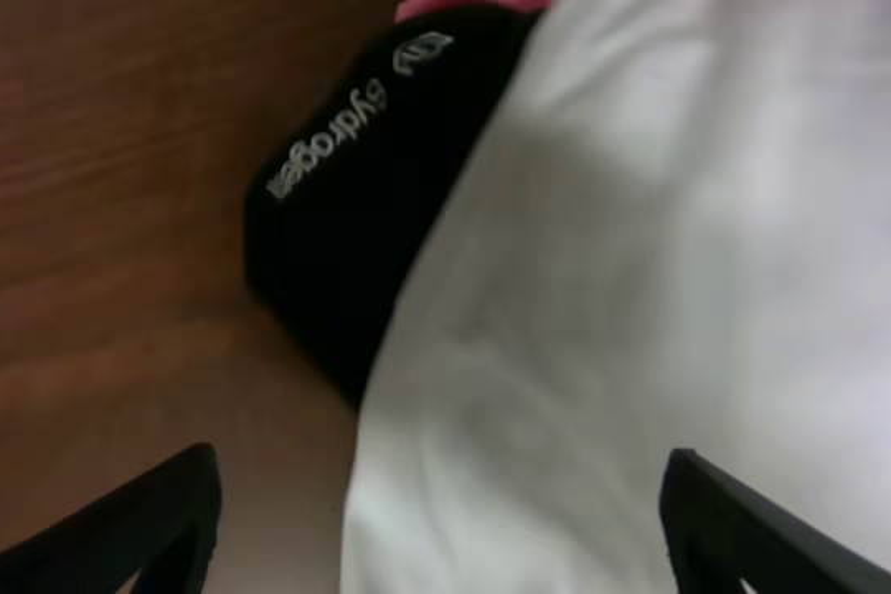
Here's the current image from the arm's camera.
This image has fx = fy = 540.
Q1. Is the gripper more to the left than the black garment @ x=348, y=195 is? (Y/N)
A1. N

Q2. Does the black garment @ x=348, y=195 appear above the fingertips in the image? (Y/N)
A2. Y

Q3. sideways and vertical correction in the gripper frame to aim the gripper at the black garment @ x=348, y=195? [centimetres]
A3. left: 2.8 centimetres; up: 3.1 centimetres

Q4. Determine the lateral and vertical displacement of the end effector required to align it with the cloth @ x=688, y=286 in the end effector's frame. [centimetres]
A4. right: 5.7 centimetres; up: 2.2 centimetres

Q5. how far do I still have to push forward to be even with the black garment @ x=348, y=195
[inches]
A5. 3.5 inches

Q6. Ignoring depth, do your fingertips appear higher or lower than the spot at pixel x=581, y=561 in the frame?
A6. higher

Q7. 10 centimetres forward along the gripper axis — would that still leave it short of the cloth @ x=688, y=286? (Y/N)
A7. N

